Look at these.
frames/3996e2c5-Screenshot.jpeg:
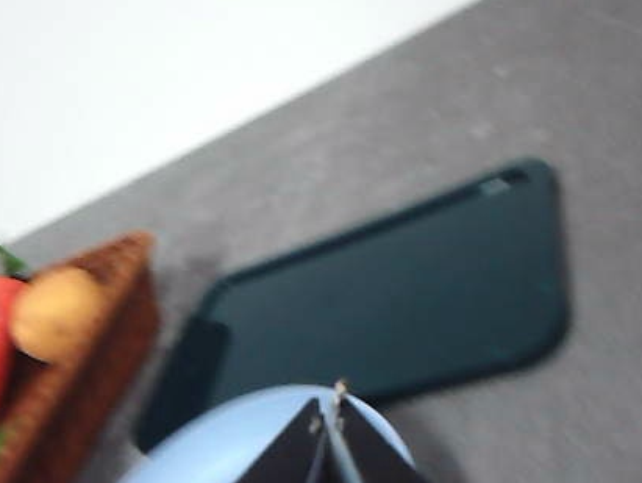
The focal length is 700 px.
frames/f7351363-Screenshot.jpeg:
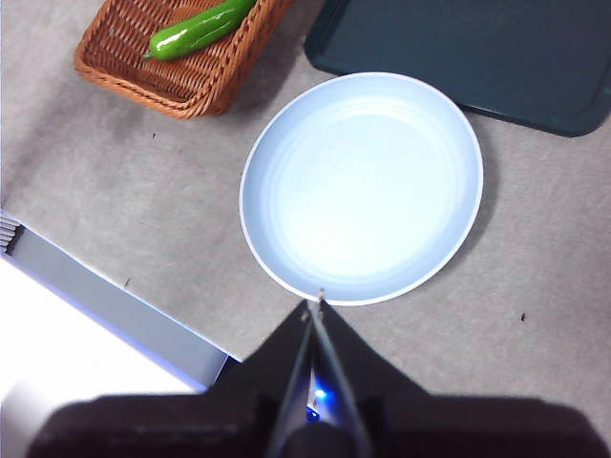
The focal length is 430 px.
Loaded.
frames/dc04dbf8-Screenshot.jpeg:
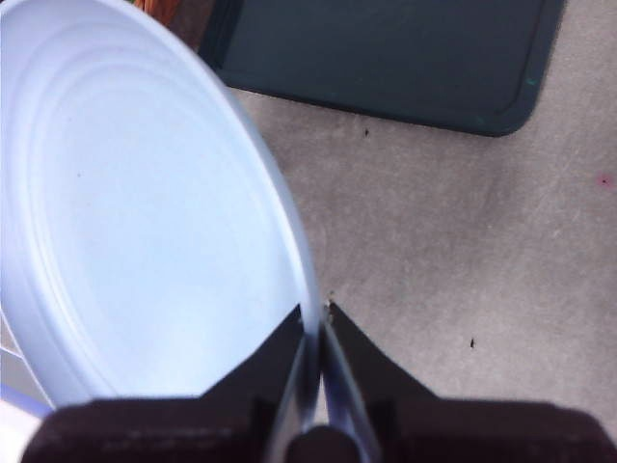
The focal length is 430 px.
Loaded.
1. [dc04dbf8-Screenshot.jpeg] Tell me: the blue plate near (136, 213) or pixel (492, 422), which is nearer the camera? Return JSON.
{"result": "pixel (492, 422)"}
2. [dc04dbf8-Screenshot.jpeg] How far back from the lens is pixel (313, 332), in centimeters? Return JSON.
{"result_cm": 11.1}
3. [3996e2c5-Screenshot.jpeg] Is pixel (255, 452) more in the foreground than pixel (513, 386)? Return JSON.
{"result": false}
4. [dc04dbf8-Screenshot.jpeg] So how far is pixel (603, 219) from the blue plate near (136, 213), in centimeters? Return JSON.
{"result_cm": 27.2}
